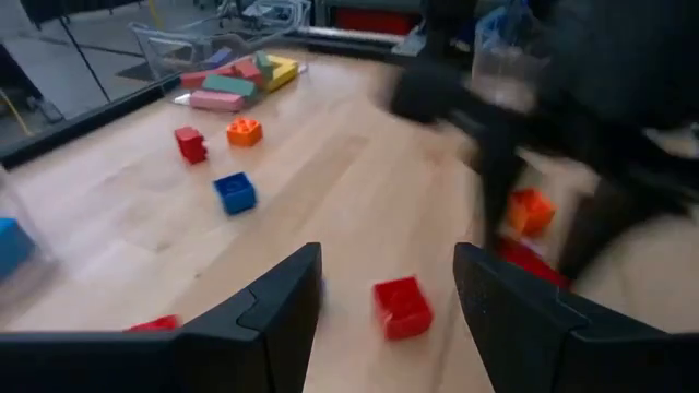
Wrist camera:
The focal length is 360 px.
Q1. In Hebrew reading order, which of the red block at [404, 311] or the orange block at [244, 132] would be read last?
A1. the orange block

Q2. Suppose a lens blur is added that grows stronger with distance from the camera. Which of the red block at [404, 311] or the orange block at [244, 132] would be less blurred?
A2. the red block

Q3. If the arm must stay on the far side of the blue single-stud block at [234, 187] from the red block at [404, 311], which side of the blue single-stud block at [234, 187] should it be on, left or right?
A3. left

Q4. Imagine arms parked at each side of the frame. Which arm, left or right, would need to stretch more to reach the orange block at [244, 132]?
A4. right

Q5. By the rule that equal-sized things look smaller with distance, which of two equal-sized objects at these positions would seem smallest, the blue single-stud block at [234, 187] or the red block at [404, 311]?
A5. the blue single-stud block

Q6. If you swept your eyes up from the bottom edge of the picture, which of the blue single-stud block at [234, 187] or the red block at [404, 311] would you come to first?
A6. the red block

